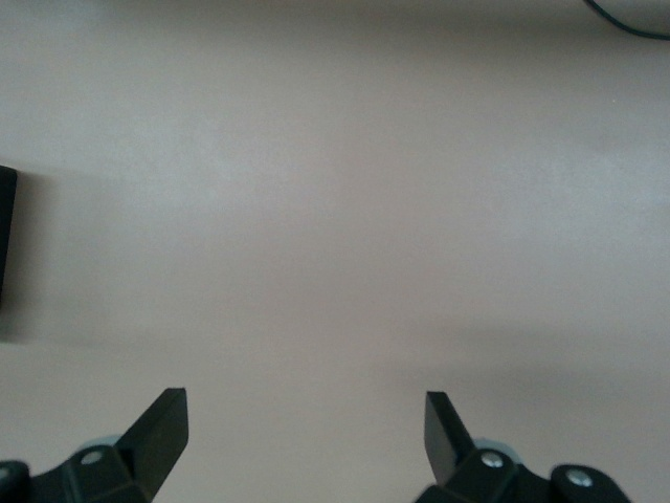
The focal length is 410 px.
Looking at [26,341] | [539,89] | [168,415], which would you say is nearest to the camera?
[168,415]

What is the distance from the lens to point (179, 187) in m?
0.571

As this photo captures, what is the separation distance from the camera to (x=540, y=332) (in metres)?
0.572

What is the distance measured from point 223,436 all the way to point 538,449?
461mm

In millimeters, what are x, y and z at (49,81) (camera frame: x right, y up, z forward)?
(-406, 242, 566)

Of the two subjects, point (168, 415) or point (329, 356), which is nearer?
point (168, 415)

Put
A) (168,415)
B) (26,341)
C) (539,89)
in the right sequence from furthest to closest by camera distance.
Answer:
(26,341) > (539,89) > (168,415)

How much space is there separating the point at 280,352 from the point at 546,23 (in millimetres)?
585

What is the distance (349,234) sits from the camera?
57.0 centimetres

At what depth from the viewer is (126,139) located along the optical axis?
569 millimetres

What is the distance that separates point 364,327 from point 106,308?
37.7cm

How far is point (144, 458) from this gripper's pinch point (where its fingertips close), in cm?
6.5

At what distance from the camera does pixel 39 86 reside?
0.567 meters

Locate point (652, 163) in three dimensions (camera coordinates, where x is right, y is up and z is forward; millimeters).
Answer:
(434, 123, 552)

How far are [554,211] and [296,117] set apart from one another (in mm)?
381

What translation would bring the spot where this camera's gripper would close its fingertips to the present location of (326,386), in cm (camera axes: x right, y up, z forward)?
(-0.6, -13.3, 42.2)

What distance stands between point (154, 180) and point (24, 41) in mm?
263

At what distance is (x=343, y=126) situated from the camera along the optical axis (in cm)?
56.0

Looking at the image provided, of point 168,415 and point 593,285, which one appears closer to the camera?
point 168,415

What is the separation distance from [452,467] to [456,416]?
0.016 m

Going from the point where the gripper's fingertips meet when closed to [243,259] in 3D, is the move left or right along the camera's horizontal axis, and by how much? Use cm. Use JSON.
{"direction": "left", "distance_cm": 12.3}

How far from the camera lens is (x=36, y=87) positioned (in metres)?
0.567

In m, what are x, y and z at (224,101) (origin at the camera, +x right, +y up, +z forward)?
(-0.157, 0.212, 0.562)

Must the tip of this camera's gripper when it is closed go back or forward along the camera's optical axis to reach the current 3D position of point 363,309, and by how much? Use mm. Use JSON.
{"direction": "forward", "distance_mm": 413}

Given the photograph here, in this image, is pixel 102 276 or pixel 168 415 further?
pixel 102 276

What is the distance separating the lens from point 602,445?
58.0 cm

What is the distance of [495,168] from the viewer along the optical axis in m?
0.558
